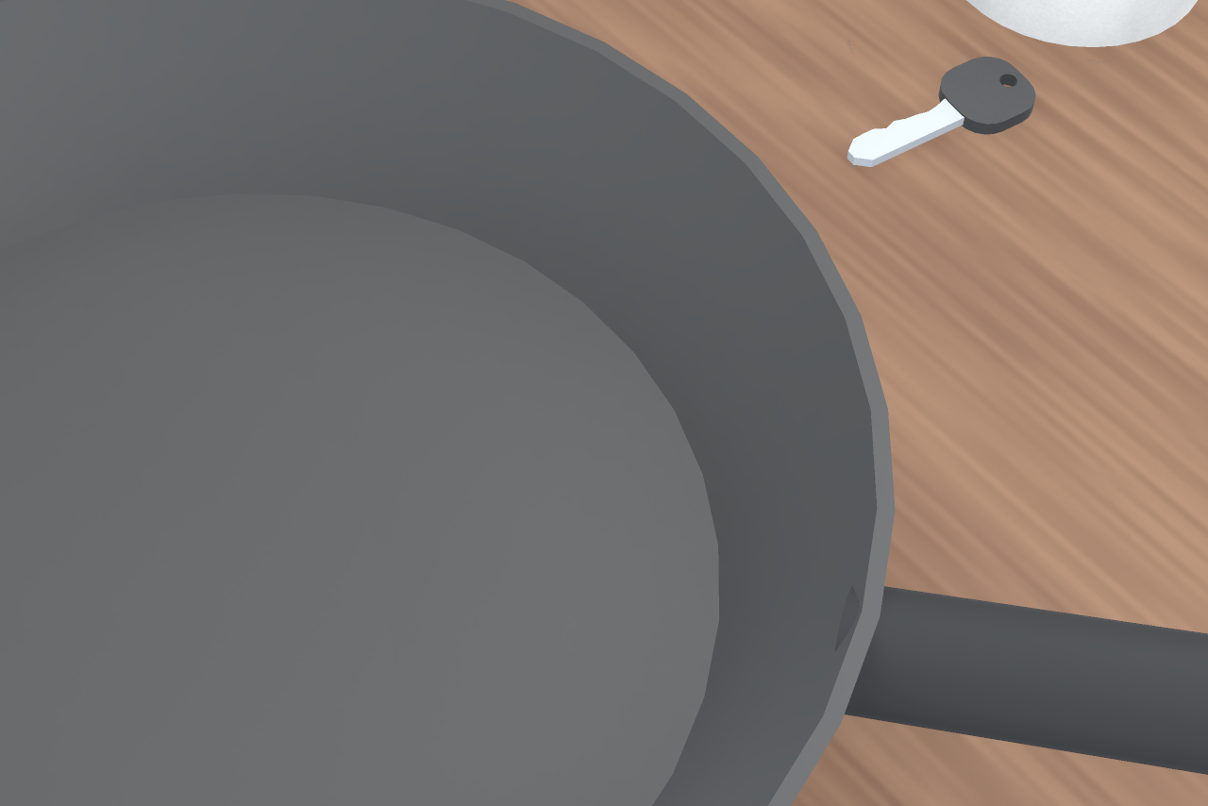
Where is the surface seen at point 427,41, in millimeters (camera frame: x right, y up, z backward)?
(-36, 73, -436)

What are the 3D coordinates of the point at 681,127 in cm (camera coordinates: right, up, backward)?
(1.5, 5.3, -41.5)

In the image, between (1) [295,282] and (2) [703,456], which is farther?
(1) [295,282]

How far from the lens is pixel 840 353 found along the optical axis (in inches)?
15.06

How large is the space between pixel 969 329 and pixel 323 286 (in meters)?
0.132

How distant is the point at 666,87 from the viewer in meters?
0.417

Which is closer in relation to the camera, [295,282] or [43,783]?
[43,783]

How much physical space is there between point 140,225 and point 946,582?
0.181 metres

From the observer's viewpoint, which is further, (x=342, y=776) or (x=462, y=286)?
(x=462, y=286)

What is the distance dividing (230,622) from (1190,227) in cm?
21.7

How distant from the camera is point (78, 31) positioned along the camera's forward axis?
0.435 meters

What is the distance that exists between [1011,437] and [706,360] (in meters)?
0.063

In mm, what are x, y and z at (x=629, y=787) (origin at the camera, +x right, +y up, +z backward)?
(4, -67, -373)

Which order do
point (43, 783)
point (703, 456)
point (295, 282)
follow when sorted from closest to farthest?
point (43, 783) → point (703, 456) → point (295, 282)

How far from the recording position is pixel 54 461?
16.23 inches

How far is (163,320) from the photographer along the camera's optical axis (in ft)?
1.421

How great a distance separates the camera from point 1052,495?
0.416 meters

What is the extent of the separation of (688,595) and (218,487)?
0.301 ft

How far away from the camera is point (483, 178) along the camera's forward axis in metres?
0.442

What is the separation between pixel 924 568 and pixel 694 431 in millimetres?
51

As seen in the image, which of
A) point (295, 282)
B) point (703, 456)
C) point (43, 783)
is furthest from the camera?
point (295, 282)

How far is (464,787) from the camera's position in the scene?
0.373 m

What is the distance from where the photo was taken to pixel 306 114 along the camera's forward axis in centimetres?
44.7
